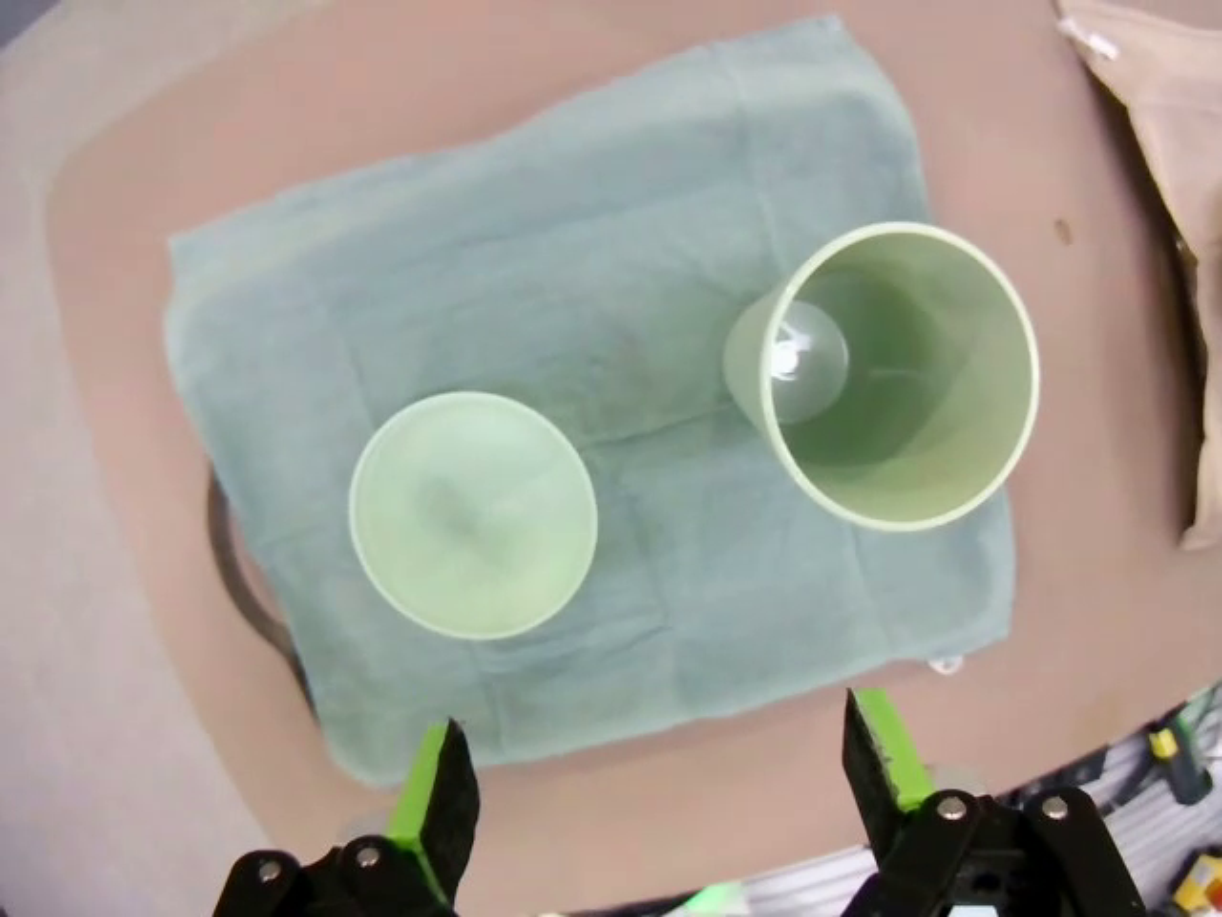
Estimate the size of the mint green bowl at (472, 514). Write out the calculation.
Physical size ≈ 11.4 cm
Opposite edges: (473, 392), (473, 639)
Apparent size = 639 − 392 = 247 px
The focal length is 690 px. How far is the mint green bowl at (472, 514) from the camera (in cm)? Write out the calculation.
Distance from the camera = focal length × physical size / apparent size = 690 × 11.4 / 247 = 31.8 cm
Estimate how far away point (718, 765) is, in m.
0.408
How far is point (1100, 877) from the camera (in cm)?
6.4
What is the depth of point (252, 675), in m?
0.368
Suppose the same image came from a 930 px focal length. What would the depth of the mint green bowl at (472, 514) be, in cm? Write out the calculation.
Distance from the camera = focal length × physical size / apparent size = 930 × 11.4 / 247 = 42.9 cm
